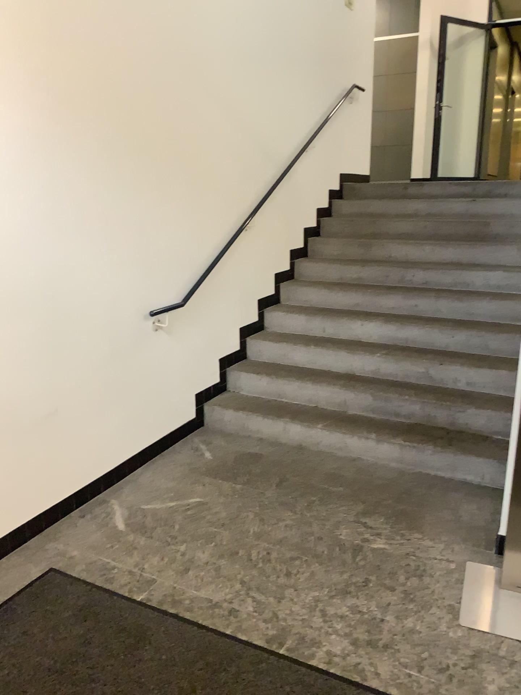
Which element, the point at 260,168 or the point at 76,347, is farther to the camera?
the point at 260,168

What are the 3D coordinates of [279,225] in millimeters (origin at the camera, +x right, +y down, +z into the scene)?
(165, -936, 4734)

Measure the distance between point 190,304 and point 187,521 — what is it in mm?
1380

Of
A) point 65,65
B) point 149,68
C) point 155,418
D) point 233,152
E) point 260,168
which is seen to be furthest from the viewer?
point 260,168

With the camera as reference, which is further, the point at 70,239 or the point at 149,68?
the point at 149,68

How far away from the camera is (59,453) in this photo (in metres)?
2.75

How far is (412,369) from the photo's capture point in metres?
3.76

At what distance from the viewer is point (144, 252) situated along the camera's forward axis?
3.14 metres

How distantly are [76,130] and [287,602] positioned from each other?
2.20 meters

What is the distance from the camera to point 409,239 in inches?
196

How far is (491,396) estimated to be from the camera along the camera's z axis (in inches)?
137

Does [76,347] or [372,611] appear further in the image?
[76,347]

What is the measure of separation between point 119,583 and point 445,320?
9.14ft

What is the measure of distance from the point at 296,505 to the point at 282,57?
340 centimetres

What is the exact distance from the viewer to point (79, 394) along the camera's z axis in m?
2.82

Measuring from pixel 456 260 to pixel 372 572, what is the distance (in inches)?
116

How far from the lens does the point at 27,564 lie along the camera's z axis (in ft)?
7.97

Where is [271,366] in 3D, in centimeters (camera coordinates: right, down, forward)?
(8, 19, 408)

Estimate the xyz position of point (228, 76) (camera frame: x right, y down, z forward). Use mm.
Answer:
(-203, -1701, 3732)

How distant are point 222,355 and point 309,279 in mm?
1084

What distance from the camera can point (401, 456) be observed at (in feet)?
10.8

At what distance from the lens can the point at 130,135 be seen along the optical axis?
294cm

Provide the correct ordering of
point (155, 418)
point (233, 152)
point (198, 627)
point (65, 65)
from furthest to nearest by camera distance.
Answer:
point (233, 152)
point (155, 418)
point (65, 65)
point (198, 627)
